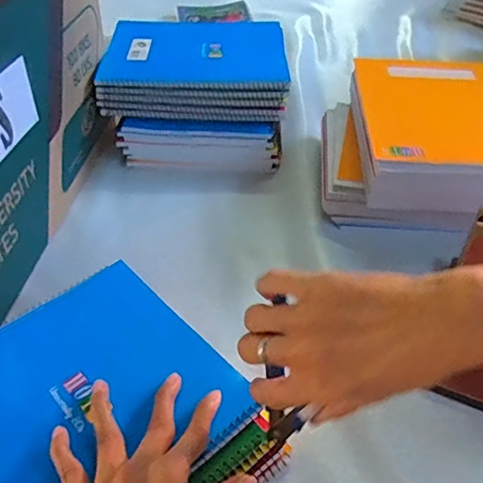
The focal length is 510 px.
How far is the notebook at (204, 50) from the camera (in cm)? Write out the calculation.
Opposite edges: (100, 61), (287, 62)
Actual span ≈ 26.4 cm
Apparent span = √((287 - 100)² + (62 - 61)²) = 187 px
Depth = focal length × actual span / apparent span = 510 × 26.4 / 187 = 72.0 cm
